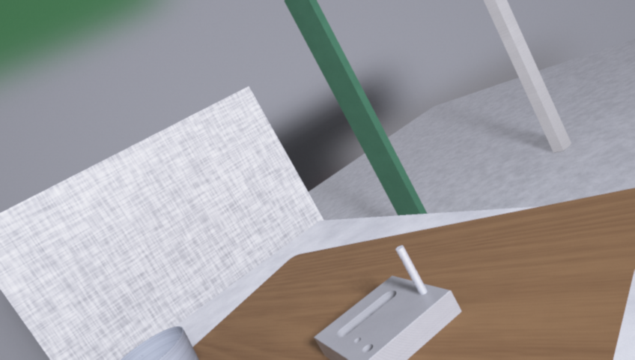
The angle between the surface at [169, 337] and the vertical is 4°.
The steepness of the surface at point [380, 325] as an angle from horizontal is 0°.
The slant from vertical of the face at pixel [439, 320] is 0°.
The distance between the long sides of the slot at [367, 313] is 1.9 centimetres.
